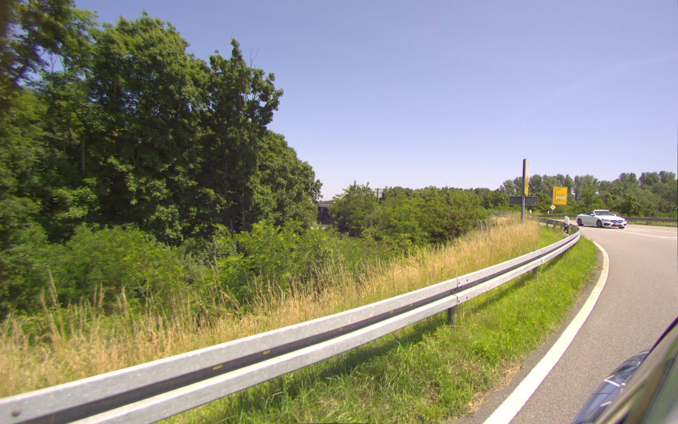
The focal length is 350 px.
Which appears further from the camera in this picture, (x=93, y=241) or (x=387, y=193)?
(x=387, y=193)

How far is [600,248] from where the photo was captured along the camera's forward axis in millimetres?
13455

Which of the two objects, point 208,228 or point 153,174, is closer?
point 153,174

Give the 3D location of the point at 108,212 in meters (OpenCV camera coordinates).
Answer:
(-16.48, 0.31, 25.57)

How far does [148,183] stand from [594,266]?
82.4 ft

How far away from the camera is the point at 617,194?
194 feet

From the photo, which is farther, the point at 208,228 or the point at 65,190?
the point at 208,228

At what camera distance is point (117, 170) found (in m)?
22.7

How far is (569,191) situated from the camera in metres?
49.1

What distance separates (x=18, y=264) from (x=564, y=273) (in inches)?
737

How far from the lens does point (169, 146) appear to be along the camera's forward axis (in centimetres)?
2549

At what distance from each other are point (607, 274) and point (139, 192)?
26564mm

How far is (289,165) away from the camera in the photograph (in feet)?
105

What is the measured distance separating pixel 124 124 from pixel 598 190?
67.2 meters

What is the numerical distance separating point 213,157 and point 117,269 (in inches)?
507

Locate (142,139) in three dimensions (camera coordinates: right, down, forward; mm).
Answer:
(-13409, -4581, 24540)

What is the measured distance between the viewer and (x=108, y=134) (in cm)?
2595

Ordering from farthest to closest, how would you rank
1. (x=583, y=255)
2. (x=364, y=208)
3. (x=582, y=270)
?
(x=364, y=208) → (x=583, y=255) → (x=582, y=270)

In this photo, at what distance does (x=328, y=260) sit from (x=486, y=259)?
4.37 m

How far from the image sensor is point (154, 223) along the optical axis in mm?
25901

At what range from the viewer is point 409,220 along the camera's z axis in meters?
26.1

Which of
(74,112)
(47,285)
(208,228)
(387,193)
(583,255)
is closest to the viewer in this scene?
(583,255)

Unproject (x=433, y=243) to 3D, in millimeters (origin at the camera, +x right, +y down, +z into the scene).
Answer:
(6327, 2213, 22426)
